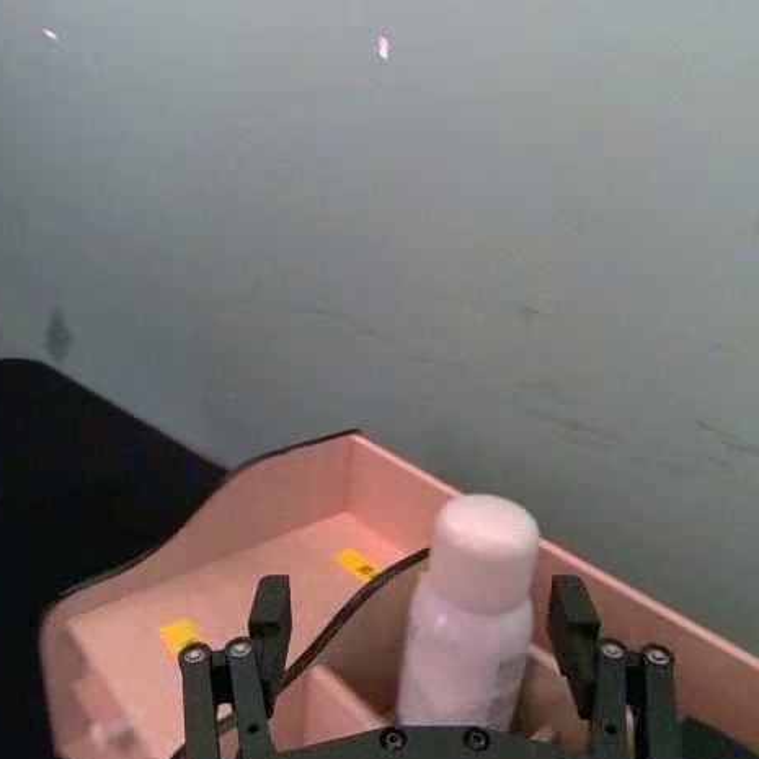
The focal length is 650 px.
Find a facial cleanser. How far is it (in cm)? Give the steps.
Location: (469, 609)
Edge pixels: (410, 605), (535, 621)
Size in pixels = sqrt((535 - 410)**2 + (621 - 605)**2) = 126 px
True size ~ 4.3 cm
Depth = focal length * true size / size in pixels = 650 * 4.3 / 126 = 22.2 cm
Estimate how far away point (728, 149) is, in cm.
29.6
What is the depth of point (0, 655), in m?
0.382
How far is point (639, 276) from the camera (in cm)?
33.5
